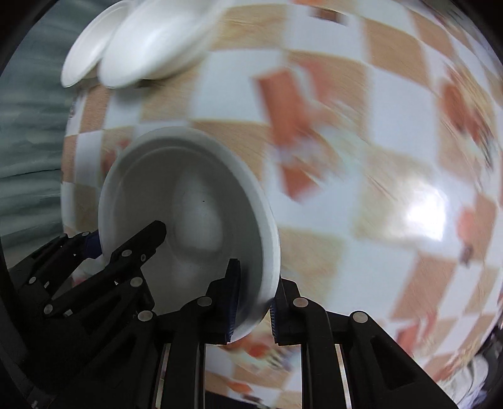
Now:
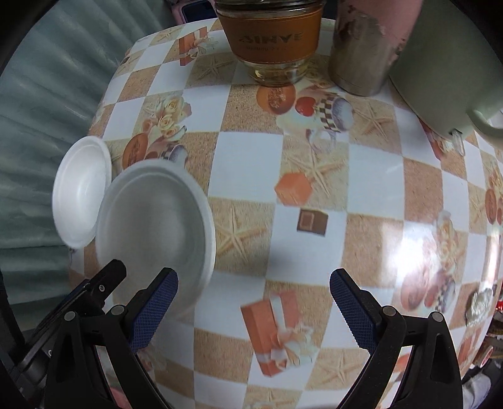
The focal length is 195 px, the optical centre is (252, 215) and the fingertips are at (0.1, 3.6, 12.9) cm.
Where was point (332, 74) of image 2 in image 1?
out of view
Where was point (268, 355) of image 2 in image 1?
[295, 148]
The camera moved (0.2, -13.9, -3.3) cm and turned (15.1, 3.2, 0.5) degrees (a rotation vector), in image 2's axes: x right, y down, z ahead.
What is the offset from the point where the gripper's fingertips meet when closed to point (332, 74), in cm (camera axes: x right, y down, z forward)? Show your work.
In image 1: out of view, so can't triangulate
Depth by eye ≈ 15.1 cm
Right of the camera ≈ 8.3 cm
Down from the camera ≈ -14.6 cm
Offset = (right, down, depth) − fingertips = (8.3, -14.6, 15.1) − (0.1, 3.6, 12.9) = (8.2, -18.2, 2.2) cm
Between the fingers? no
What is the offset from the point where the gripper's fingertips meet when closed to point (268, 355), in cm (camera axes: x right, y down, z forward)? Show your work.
In image 1: (295, 148)
Lens distortion: too large to triangulate
Depth by eye ≈ 14.8 cm
Right of the camera ≈ 1.5 cm
Down from the camera ≈ 13.1 cm
Offset = (right, down, depth) − fingertips = (1.5, 13.1, 14.8) − (0.1, 3.6, 12.9) = (1.4, 9.5, 1.9) cm
Between the fingers? no
